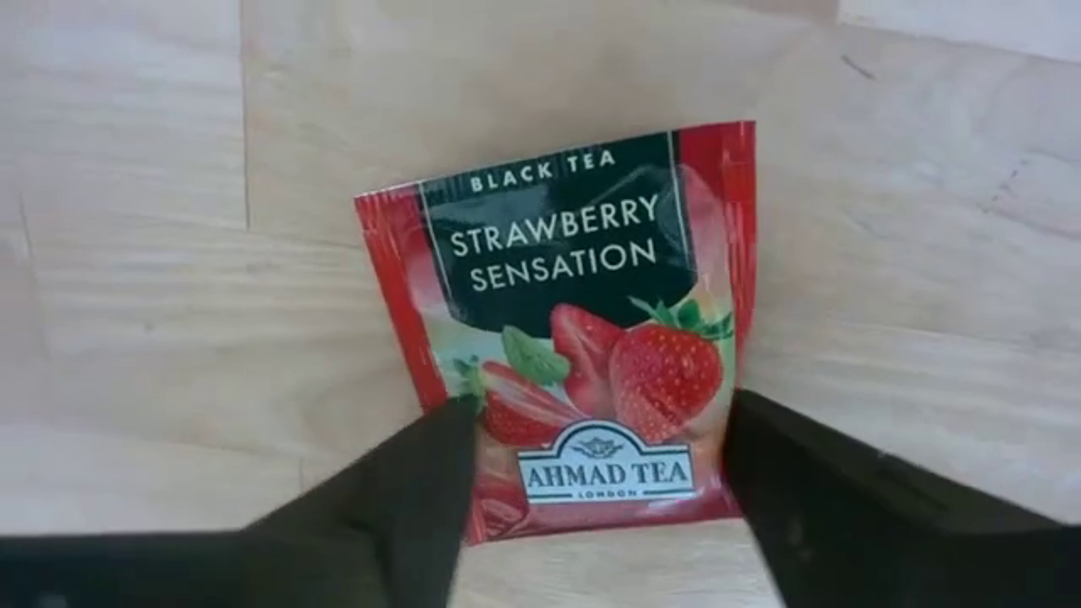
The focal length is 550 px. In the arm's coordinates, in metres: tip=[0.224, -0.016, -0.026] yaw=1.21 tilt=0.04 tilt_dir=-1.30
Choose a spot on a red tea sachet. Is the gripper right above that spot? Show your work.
Red tea sachet: at (564, 259)
Going straight down, the gripper lands at: (595, 404)
Offset right in the picture ≈ -0.006 m
Offset up in the picture ≈ 0.036 m
Picture right, in the arm's axes = (cos(yaw), sin(yaw)) = (cos(1.21), sin(1.21)) = (0.353, 0.936)
Picture up, in the arm's axes = (-sin(yaw), cos(yaw)) = (-0.936, 0.353)
Move = offset right × picture right + offset up × picture up = -0.006 × (0.353, 0.936) + 0.036 × (-0.936, 0.353) = (-0.036, 0.007) m
Target = tip + move = (0.224, -0.016) + (-0.036, 0.007) = (0.188, -0.009) m
Distance to move = √((-0.036)² + 0.007²) = 0.037 m
Lined up (within 0.02 m)? 0.037 ≥ 0.02, so no
